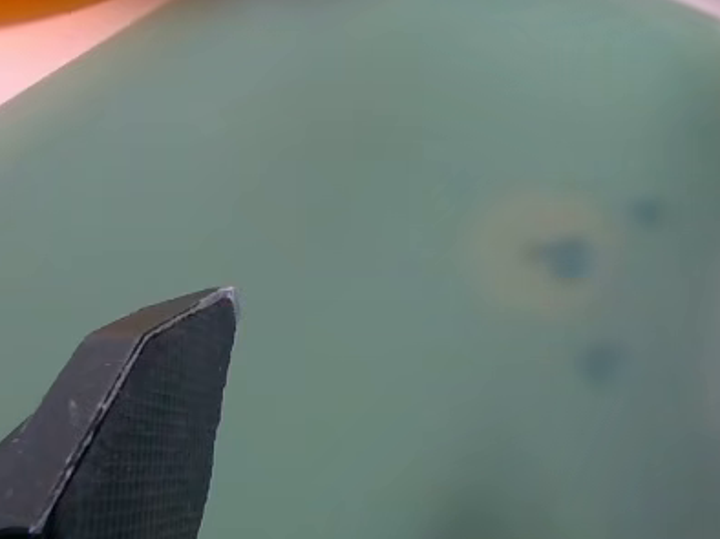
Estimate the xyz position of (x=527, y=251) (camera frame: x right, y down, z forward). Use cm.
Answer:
(4.1, -0.4, 17.4)

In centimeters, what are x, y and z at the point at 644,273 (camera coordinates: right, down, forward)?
(6.9, 0.1, 17.0)

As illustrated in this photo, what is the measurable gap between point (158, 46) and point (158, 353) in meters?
0.18

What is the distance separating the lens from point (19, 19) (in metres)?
0.24

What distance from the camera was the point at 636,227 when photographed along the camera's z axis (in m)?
0.18

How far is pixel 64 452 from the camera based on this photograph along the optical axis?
64 millimetres

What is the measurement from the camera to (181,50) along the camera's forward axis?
22.9 cm

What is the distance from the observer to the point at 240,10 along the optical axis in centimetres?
24.6

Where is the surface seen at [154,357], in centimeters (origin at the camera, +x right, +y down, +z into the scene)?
(-2.1, 0.9, 7.7)

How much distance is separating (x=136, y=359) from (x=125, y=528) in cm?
1.6

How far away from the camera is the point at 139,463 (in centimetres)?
7.2

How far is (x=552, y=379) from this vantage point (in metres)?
0.15

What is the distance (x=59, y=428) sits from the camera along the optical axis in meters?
0.07

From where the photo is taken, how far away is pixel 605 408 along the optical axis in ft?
0.47
